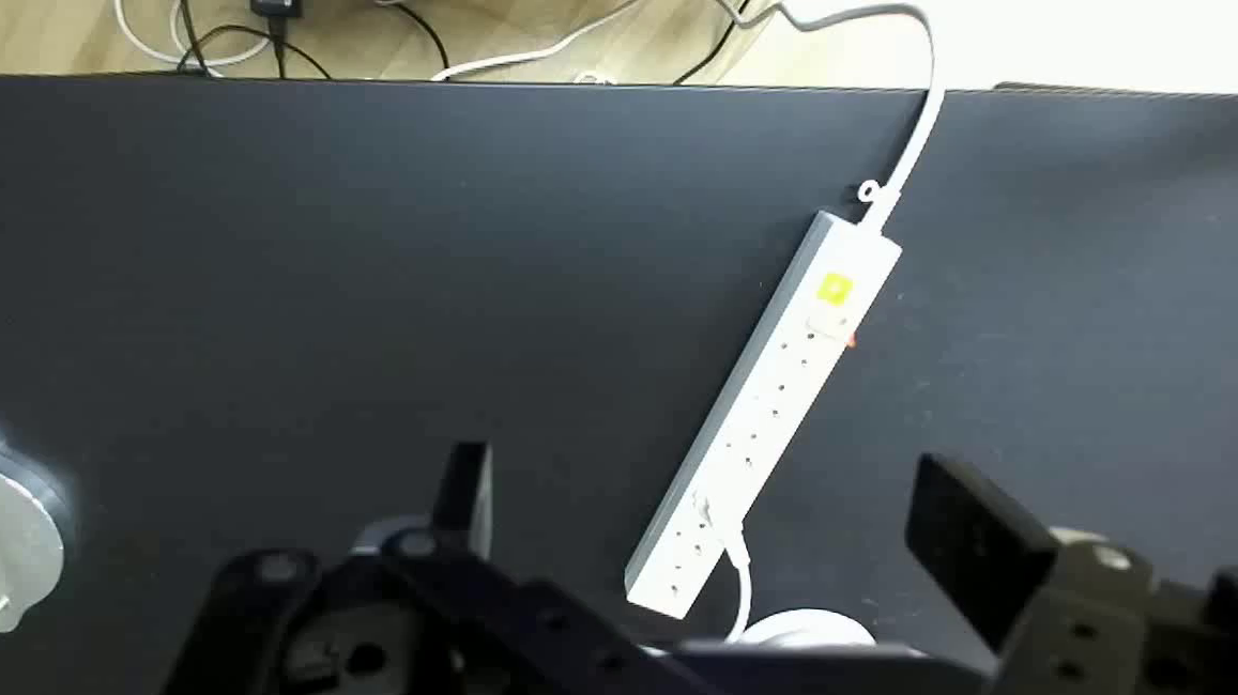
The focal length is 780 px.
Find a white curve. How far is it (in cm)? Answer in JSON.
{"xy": [809, 629], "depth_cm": 65.7}
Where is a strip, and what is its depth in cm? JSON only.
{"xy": [767, 413], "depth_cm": 56.5}
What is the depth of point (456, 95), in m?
0.507
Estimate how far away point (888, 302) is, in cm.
55.5
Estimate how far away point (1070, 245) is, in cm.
53.7
